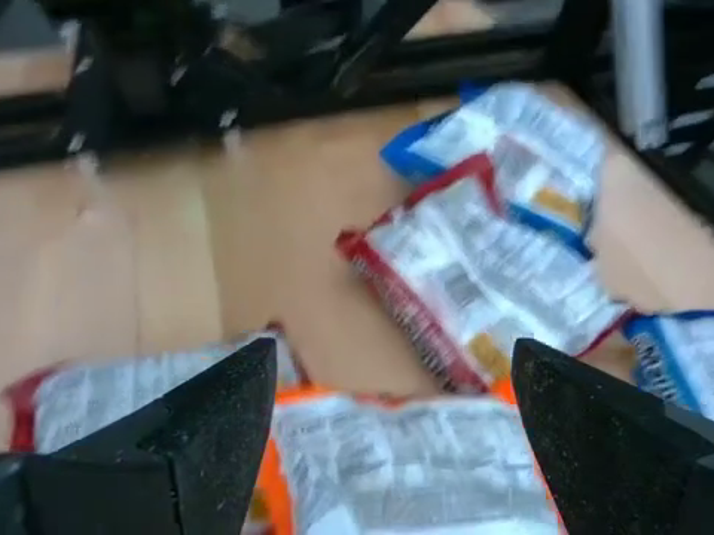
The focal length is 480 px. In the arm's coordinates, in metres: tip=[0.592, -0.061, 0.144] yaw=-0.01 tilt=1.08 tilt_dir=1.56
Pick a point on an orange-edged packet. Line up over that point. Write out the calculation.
Orange-edged packet: at (411, 461)
Where the gripper would land: (378, 473)
Error right in the picture ≈ 0.012 m
Error up in the picture ≈ 0.006 m
Picture right, in the arm's axes = (cos(yaw), sin(yaw)) = (cos(-0.01), sin(-0.01)) = (1.000, -0.010)
Picture up, in the arm's axes = (-sin(yaw), cos(yaw)) = (0.010, 1.000)
Move = error right × picture right + error up × picture up = 0.012 × (1.000, -0.010) + 0.006 × (0.010, 1.000) = (0.012, 0.006) m
Goal = tip + move = (0.592, -0.061) + (0.012, 0.006) = (0.604, -0.055) m
Length of the move = √(0.012² + 0.006²) = 0.013 m
Lined up before the move (within 0.02 m)? 0.013 < 0.02, so yes
